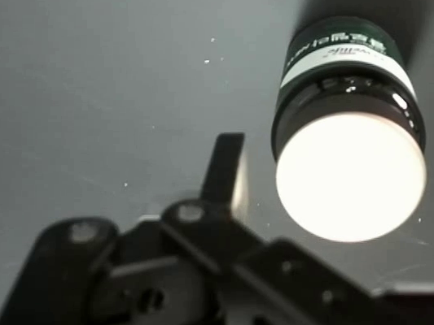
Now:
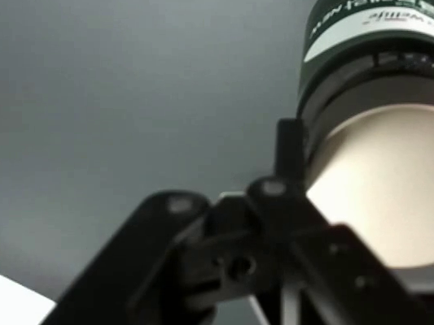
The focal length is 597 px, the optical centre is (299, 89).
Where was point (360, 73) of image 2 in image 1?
moved
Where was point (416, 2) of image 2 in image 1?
moved
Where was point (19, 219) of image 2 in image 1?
out of view
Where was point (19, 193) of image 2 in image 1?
out of view
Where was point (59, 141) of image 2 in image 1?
out of view
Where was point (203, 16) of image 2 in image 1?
out of view
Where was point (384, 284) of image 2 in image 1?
on the gripper
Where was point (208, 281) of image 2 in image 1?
on the gripper
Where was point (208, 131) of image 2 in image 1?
out of view
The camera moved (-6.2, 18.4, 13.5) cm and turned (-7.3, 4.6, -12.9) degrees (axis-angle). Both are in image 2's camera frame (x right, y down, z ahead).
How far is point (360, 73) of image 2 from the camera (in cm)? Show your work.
In image 1: it moved, so can't triangulate
Estimated depth ≈ 17.1 cm
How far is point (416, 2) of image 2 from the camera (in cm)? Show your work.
In image 1: it moved, so can't triangulate
Estimated depth ≈ 22.4 cm
